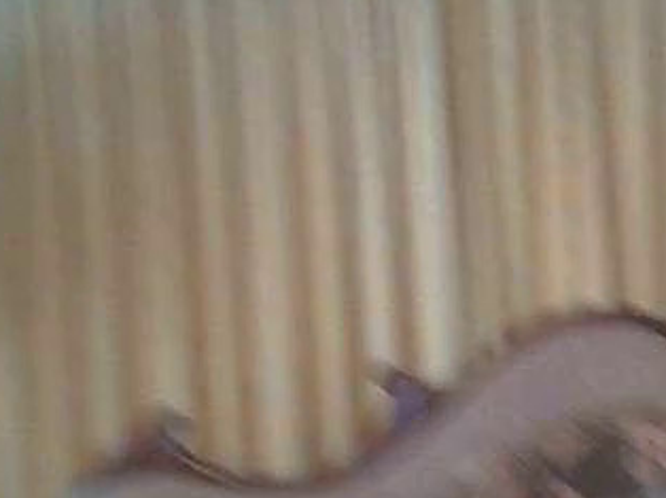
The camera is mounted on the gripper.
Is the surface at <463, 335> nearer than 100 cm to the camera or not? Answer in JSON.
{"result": false}
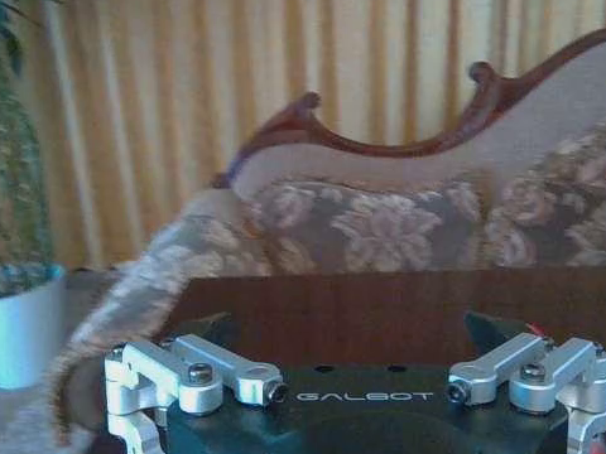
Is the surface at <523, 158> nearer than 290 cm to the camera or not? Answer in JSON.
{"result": true}
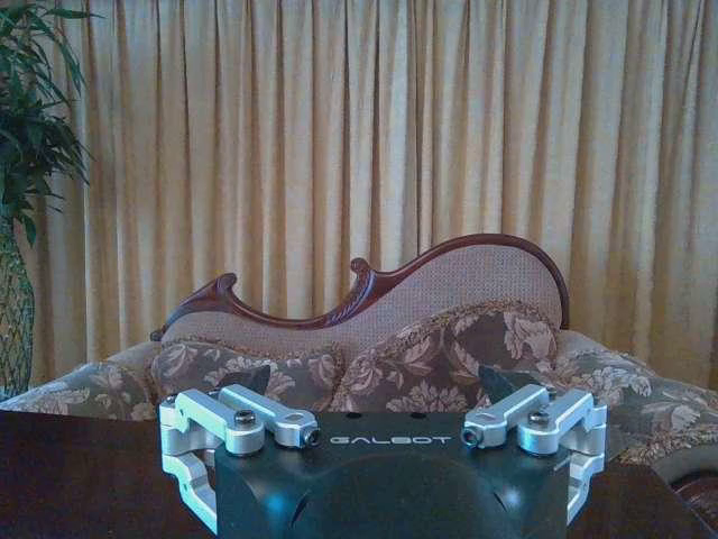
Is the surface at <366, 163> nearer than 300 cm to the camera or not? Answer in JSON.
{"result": true}
